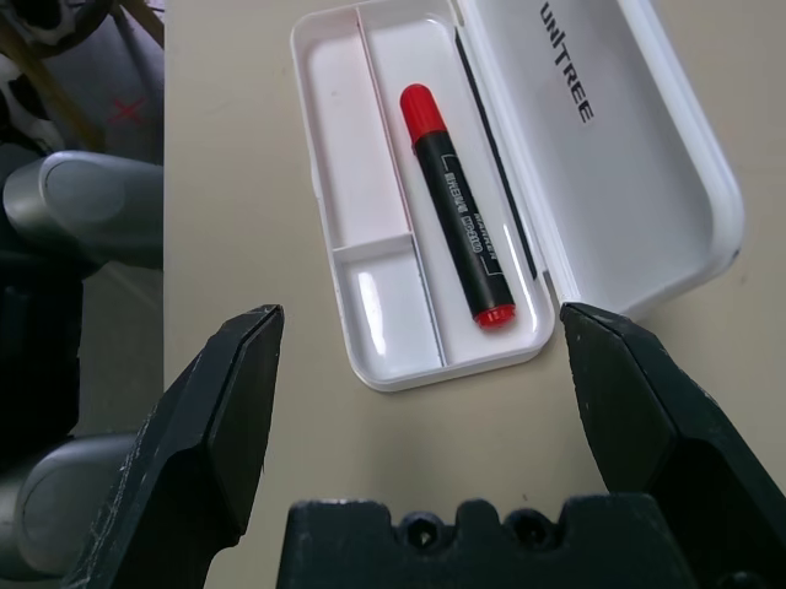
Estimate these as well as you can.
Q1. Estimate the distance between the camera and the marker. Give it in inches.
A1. 8.4 inches

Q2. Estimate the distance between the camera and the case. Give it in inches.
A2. 9.7 inches

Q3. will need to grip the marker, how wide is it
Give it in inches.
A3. 0.7 inches

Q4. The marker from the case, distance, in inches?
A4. 3.3 inches

